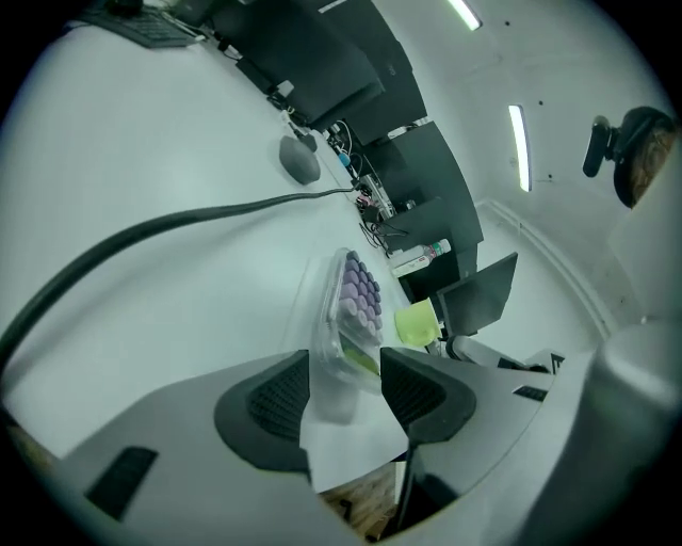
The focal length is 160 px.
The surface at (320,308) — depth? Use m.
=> 0.141 m.
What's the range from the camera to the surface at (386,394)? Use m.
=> 0.086 m.
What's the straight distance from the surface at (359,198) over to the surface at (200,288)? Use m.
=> 0.499 m.
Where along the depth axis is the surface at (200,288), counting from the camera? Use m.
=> 0.064 m.
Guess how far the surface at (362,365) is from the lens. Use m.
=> 0.109 m.
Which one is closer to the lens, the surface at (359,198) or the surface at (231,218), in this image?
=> The surface at (231,218).
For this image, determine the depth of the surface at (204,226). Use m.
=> 0.075 m.
